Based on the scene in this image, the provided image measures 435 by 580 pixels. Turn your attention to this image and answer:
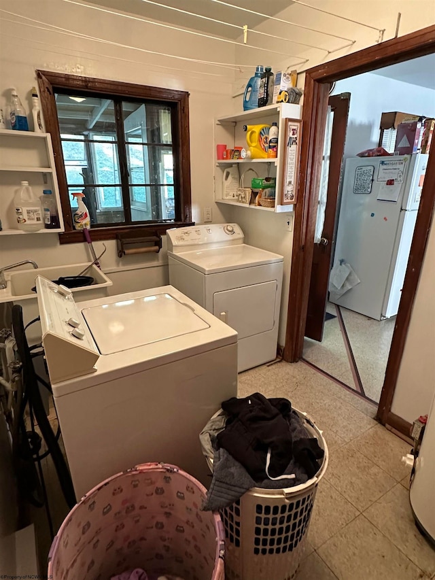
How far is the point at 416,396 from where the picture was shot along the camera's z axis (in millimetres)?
1872

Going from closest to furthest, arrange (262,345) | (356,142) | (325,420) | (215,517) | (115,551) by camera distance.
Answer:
(215,517), (115,551), (325,420), (262,345), (356,142)

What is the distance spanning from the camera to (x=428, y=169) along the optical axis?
1.60m

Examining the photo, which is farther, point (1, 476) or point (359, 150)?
point (359, 150)

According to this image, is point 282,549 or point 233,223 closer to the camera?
point 282,549

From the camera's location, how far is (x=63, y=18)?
207cm

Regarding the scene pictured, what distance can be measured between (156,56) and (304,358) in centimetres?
269

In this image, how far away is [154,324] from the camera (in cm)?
138

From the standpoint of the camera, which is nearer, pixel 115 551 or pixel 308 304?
pixel 115 551

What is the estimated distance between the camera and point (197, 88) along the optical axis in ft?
8.70

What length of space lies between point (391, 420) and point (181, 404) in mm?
1488

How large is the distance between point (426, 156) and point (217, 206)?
2066mm

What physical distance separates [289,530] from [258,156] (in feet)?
7.37

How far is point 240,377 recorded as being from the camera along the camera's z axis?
2553 mm

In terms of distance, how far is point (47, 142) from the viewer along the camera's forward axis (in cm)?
213

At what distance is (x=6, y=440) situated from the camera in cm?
149

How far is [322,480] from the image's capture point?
1.70 m

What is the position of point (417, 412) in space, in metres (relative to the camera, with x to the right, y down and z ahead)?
(1.17, 0.71, 1.88)

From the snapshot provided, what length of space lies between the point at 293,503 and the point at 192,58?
2955mm

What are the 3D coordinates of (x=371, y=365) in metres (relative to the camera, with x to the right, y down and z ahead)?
(1.31, 0.64, 2.75)

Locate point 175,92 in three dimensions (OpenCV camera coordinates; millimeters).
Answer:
(-335, -1561, 2549)

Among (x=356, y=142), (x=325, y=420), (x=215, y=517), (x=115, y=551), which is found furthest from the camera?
(x=356, y=142)

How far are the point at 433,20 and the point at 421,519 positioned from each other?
2.27 meters
